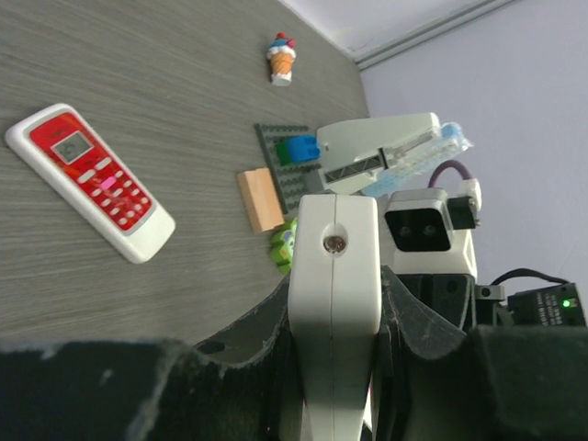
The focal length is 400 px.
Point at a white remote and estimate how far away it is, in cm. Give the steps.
Location: (54, 140)
Edges: (69, 204), (115, 156)
Size in the image = sqrt((115 - 69)^2 + (204 - 156)^2) = 66 px
Actual size: about 5.2 cm
Depth = focal length * actual size / size in the image = 400 * 5.2 / 66 = 31.5 cm
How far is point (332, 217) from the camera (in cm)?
10.1
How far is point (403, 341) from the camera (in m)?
0.078
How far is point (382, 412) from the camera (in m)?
0.096
